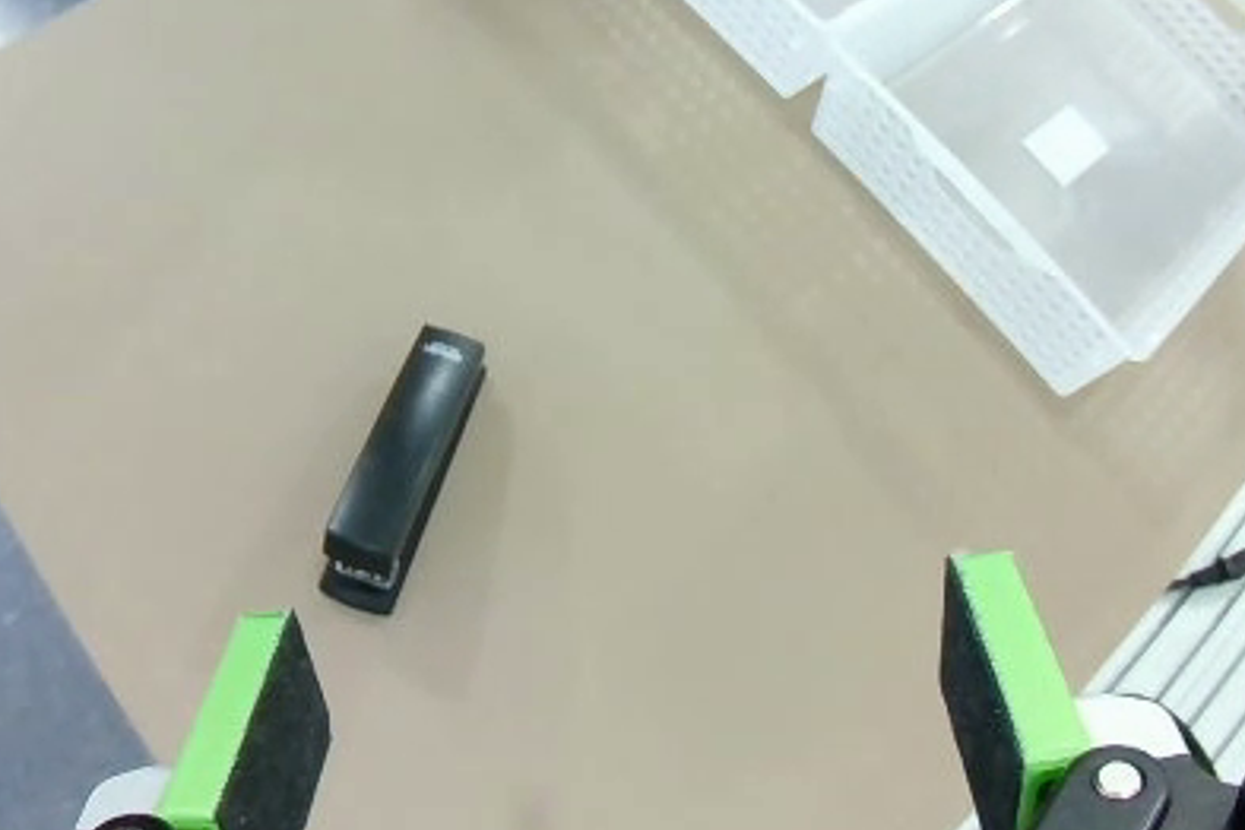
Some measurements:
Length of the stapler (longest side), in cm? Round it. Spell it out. twelve centimetres
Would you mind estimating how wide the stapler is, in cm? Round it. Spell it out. three centimetres
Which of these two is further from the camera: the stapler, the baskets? the baskets
